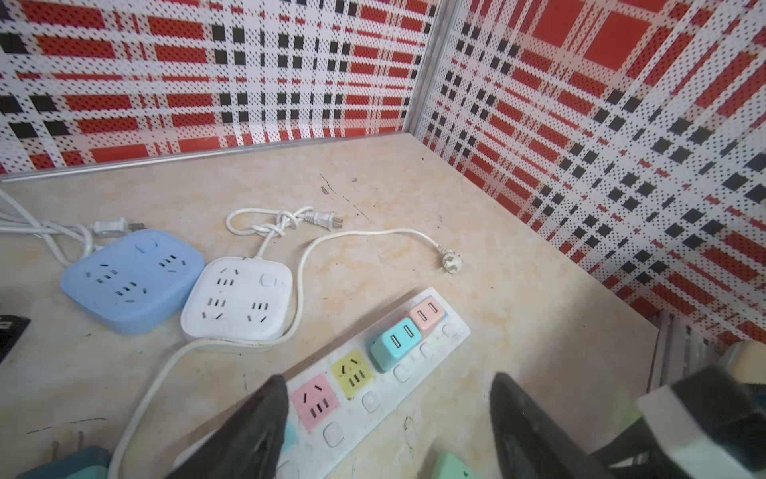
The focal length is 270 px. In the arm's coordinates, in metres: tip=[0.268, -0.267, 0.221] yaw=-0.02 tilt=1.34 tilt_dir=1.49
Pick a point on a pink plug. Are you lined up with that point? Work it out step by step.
Pink plug: at (427, 312)
Spot straight below the gripper: below the image
Offset right in the image ≈ 0.079 m
Offset up in the image ≈ 0.133 m
Image right, in the arm's axes = (cos(yaw), sin(yaw)) = (cos(-0.02), sin(-0.02)) = (1.000, -0.020)
Image up, in the arm's axes = (-sin(yaw), cos(yaw)) = (0.020, 1.000)
Move = offset right × image right + offset up × image up = 0.079 × (1.000, -0.020) + 0.133 × (0.020, 1.000) = (0.082, 0.131) m
New position = tip + move = (0.268, -0.267) + (0.082, 0.131) = (0.350, -0.136) m
Length of the move = √(0.082² + 0.131²) = 0.155 m
Lined up (within 0.02 m)? 0.155 ≥ 0.02, so no
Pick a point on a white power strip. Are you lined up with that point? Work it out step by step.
White power strip: at (439, 344)
Spot straight below the gripper: below the image
Offset right in the image ≈ 0.110 m
Offset up in the image ≈ 0.127 m
Image right, in the arm's axes = (cos(yaw), sin(yaw)) = (cos(-0.02), sin(-0.02)) = (1.000, -0.020)
Image up, in the arm's axes = (-sin(yaw), cos(yaw)) = (0.020, 1.000)
Move = offset right × image right + offset up × image up = 0.110 × (1.000, -0.020) + 0.127 × (0.020, 1.000) = (0.113, 0.125) m
New position = tip + move = (0.268, -0.267) + (0.113, 0.125) = (0.381, -0.142) m
Length of the move = √(0.113² + 0.125²) = 0.169 m
Lined up (within 0.02 m)? 0.169 ≥ 0.02, so no
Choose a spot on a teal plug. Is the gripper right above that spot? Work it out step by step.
Teal plug: at (394, 344)
Spot straight below the gripper: below the image
Offset right in the image ≈ 0.042 m
Offset up in the image ≈ 0.095 m
Image right, in the arm's axes = (cos(yaw), sin(yaw)) = (cos(-0.02), sin(-0.02)) = (1.000, -0.020)
Image up, in the arm's axes = (-sin(yaw), cos(yaw)) = (0.020, 1.000)
Move = offset right × image right + offset up × image up = 0.042 × (1.000, -0.020) + 0.095 × (0.020, 1.000) = (0.044, 0.094) m
New position = tip + move = (0.268, -0.267) + (0.044, 0.094) = (0.312, -0.173) m
Length of the move = √(0.044² + 0.094²) = 0.104 m
Lined up (within 0.02 m)? 0.104 ≥ 0.02, so no
